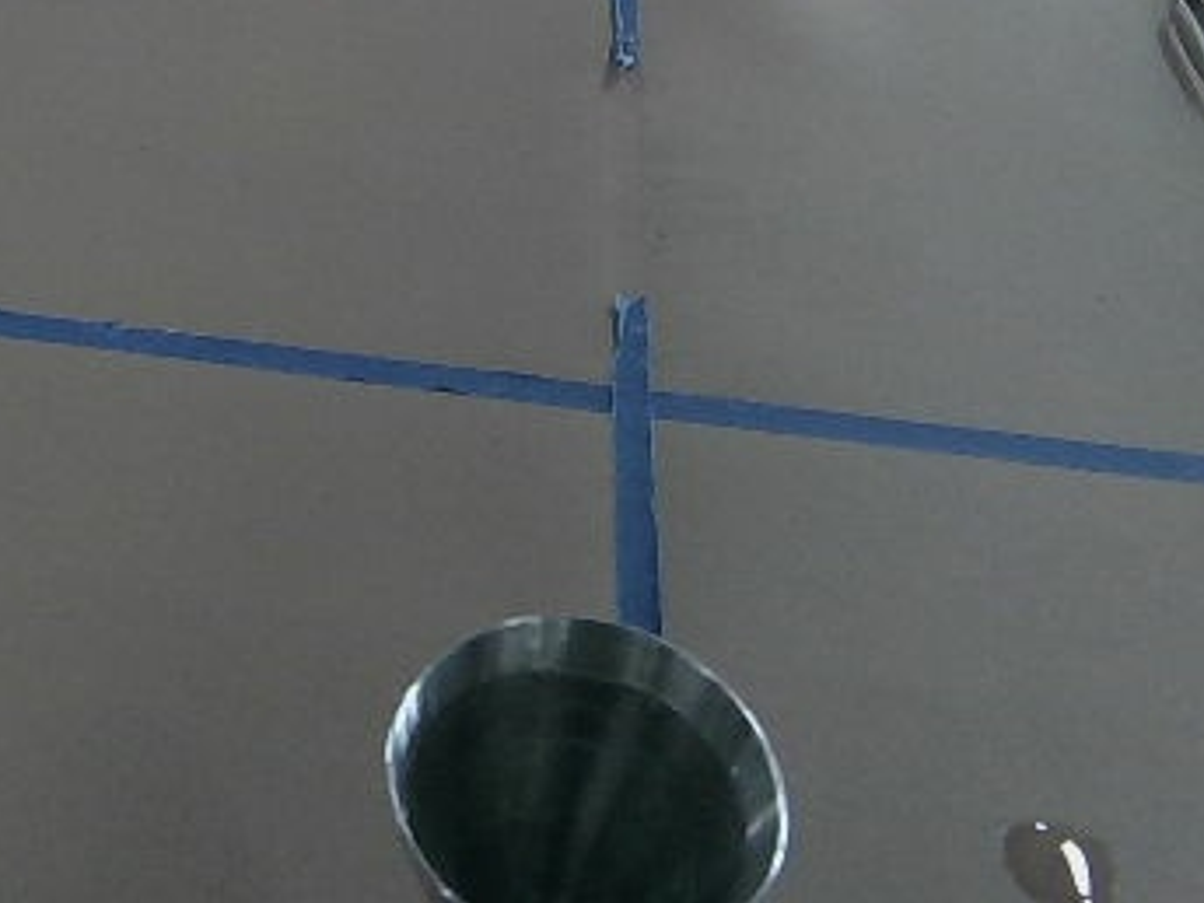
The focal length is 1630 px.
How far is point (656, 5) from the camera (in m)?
0.566
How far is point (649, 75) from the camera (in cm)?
53.0
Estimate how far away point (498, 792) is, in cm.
21.8
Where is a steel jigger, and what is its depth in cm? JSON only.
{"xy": [586, 789], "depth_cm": 21.7}
